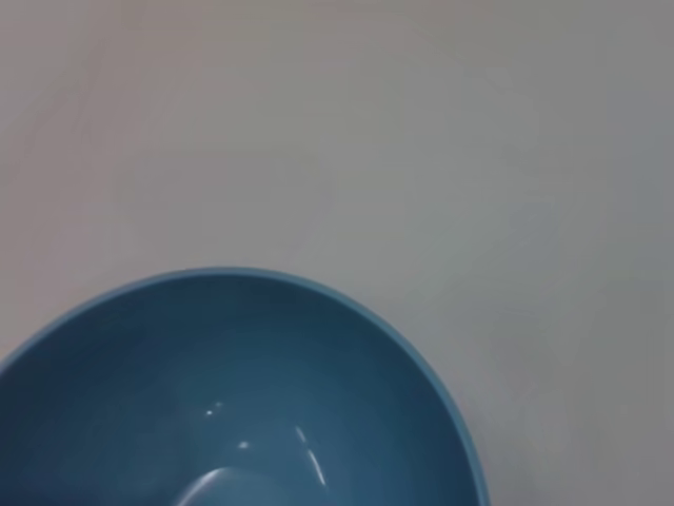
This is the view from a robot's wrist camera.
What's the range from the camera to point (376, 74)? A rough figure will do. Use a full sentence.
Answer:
The camera sees point (376, 74) at a depth of 37 cm.
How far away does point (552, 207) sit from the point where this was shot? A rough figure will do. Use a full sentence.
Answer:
The distance between the lens and point (552, 207) is 31 cm.
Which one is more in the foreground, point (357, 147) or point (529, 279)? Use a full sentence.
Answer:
Measured from the camera, the closer of point (357, 147) and point (529, 279) is point (529, 279).
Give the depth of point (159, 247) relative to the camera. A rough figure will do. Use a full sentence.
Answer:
Point (159, 247) lies at roughly 30 cm from the camera.
